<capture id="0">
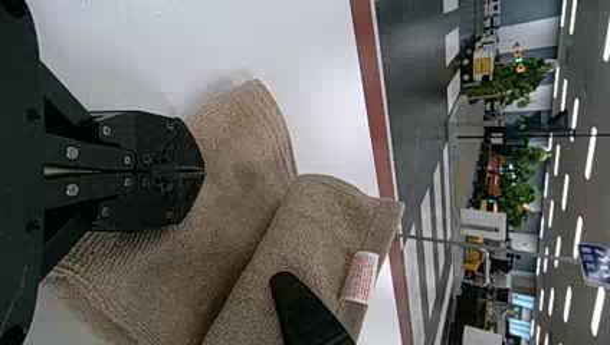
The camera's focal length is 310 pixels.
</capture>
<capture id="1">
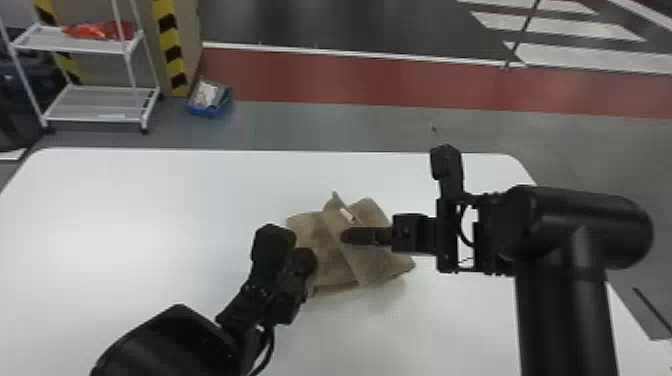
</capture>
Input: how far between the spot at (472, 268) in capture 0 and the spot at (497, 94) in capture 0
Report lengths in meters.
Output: Looks like 4.4 meters.
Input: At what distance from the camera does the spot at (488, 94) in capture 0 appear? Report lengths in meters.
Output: Around 7.6 meters.
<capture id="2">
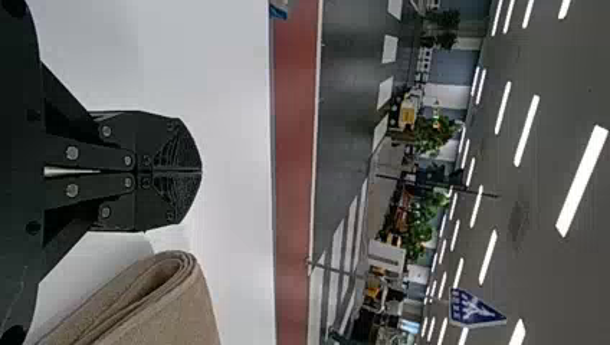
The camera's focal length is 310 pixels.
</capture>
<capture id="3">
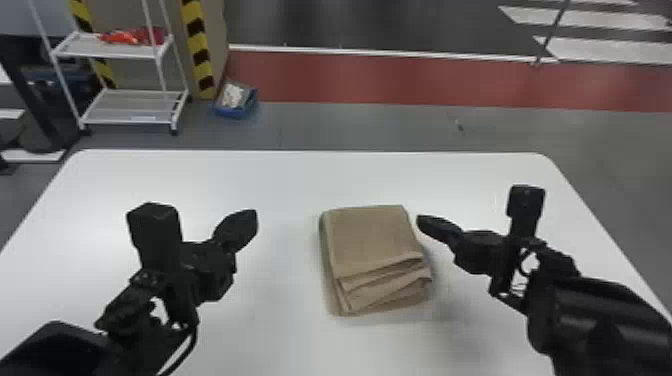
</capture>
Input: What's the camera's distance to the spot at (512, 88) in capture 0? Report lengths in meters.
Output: Close to 7.5 meters.
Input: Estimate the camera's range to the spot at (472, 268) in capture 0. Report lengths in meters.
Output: 7.8 meters from the camera.
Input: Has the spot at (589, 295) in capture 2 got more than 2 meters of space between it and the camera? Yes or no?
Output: Yes.
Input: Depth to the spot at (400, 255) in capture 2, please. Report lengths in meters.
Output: Its depth is about 7.4 meters.
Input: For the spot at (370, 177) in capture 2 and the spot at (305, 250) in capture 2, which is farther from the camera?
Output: The more distant is the spot at (370, 177) in capture 2.
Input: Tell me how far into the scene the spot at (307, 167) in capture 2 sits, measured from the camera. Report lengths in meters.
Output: I'd say 3.3 meters.
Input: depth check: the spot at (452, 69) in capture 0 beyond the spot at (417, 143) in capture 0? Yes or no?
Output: Yes.
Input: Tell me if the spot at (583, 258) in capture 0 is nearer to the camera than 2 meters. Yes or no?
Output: No.
